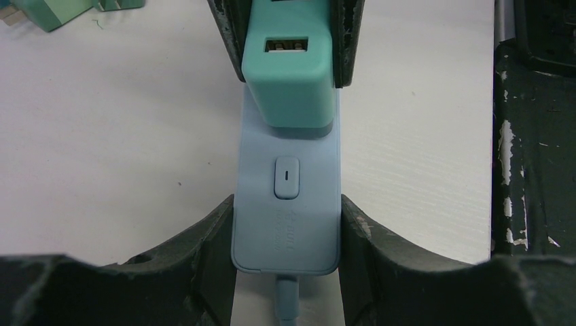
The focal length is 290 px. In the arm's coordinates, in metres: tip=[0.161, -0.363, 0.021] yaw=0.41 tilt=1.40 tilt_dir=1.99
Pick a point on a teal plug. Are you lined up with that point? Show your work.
Teal plug: pixel (286, 60)
Going straight down, the gripper lands at: (288, 200)
Offset right in the picture ≈ 0.004 m
Offset up in the picture ≈ 0.007 m
Picture right, in the arm's axes = (cos(yaw), sin(yaw)) = (cos(0.41), sin(0.41)) = (0.917, 0.399)
Picture up, in the arm's axes = (-sin(yaw), cos(yaw)) = (-0.399, 0.917)
Move = offset right · picture right + offset up · picture up = 0.004 · (0.917, 0.399) + 0.007 · (-0.399, 0.917) = (0.001, 0.008) m
New position = tip + move = (0.161, -0.363) + (0.001, 0.008) = (0.162, -0.355) m
Distance to move = √(0.001² + 0.008²) = 0.008 m
Lined up (within 0.02 m)? 0.008 < 0.02, so yes
